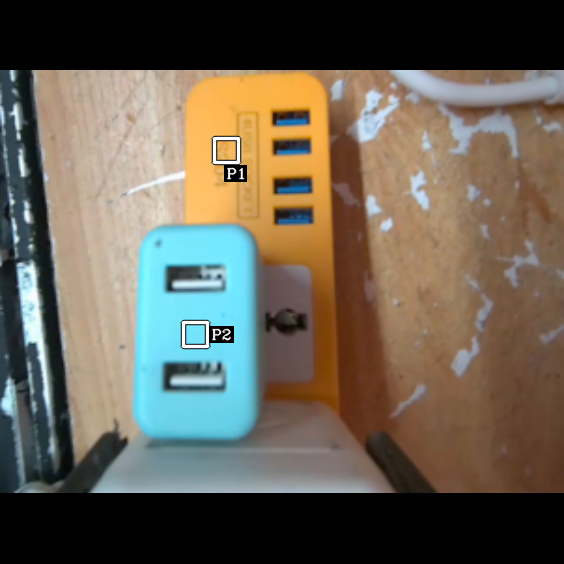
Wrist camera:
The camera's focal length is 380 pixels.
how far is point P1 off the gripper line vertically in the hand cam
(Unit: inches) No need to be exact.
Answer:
up: 2
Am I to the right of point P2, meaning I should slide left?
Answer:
Yes.
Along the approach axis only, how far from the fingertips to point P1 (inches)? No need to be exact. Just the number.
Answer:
3
